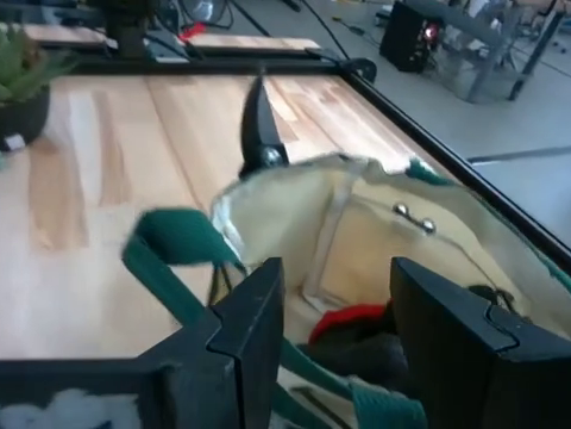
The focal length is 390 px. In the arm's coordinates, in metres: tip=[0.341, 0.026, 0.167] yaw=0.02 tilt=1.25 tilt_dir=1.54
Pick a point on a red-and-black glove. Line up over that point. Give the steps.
Red-and-black glove: pixel (353, 322)
Spot straight below the gripper: (317, 366)
Error right in the picture: about 0.026 m
Error up in the picture: about 0.047 m
Picture right, in the arm's axes = (cos(yaw), sin(yaw)) = (cos(0.02), sin(0.02)) = (1.000, 0.020)
Picture up, in the arm's axes = (-sin(yaw), cos(yaw)) = (-0.020, 1.000)
Move = error right * picture right + error up * picture up = 0.026 * (1.000, 0.020) + 0.047 * (-0.020, 1.000) = (0.025, 0.048) m
New position = tip + move = (0.341, 0.026) + (0.025, 0.048) = (0.366, 0.074) m
Distance to move = sqrt(0.025^2 + 0.048^2) = 0.054 m
Lined up before moving (within 0.02 m)? 0.054 >= 0.02, so no
